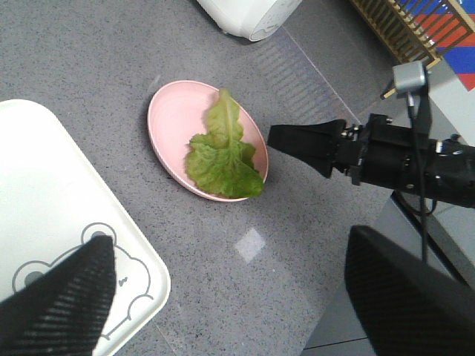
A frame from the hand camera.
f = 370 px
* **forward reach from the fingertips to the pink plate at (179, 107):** 42.8 centimetres
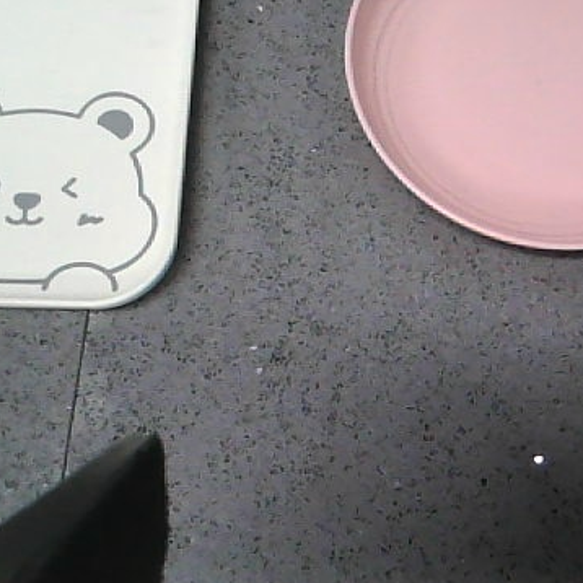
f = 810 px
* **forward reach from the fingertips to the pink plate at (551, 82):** 32.6 centimetres
